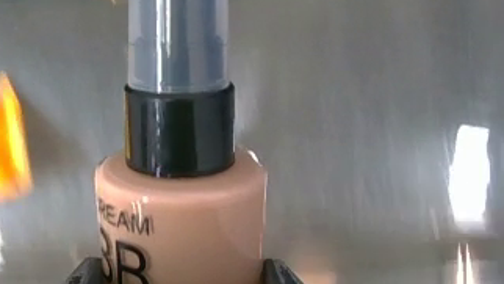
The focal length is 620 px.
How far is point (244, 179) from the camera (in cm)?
12.2
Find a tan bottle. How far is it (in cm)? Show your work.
Location: (180, 198)
Opposite edges: (96, 178), (265, 178)
Size in pixels = 265 - 96 = 169 px
True size ≈ 3.4 cm
Distance = focal length × true size / size in pixels = 620 × 3.4 / 169 = 12.5 cm
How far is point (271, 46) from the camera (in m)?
0.309
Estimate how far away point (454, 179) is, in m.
0.297
